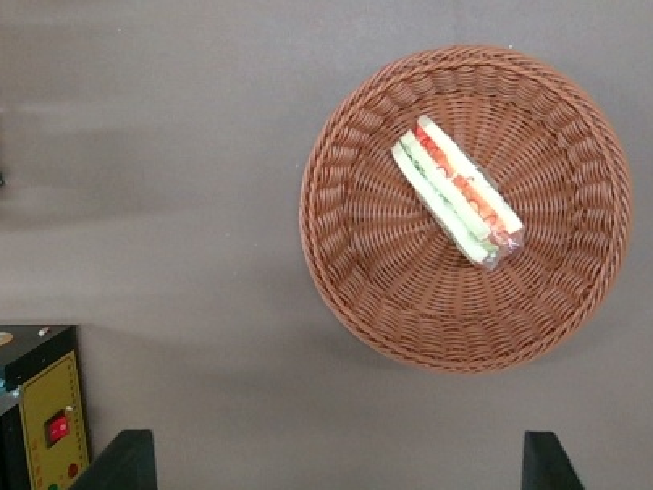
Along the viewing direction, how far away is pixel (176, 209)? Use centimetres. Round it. The camera is 63 centimetres from pixel (176, 209).
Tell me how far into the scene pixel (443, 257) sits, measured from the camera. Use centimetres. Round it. I'd estimate 60 centimetres.
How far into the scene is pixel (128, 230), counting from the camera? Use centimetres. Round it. Its depth is about 65 centimetres.
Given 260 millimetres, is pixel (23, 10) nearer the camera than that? no
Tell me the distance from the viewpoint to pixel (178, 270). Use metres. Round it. Maybe 0.65 metres.
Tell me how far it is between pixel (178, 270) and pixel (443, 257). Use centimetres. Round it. ~27 centimetres
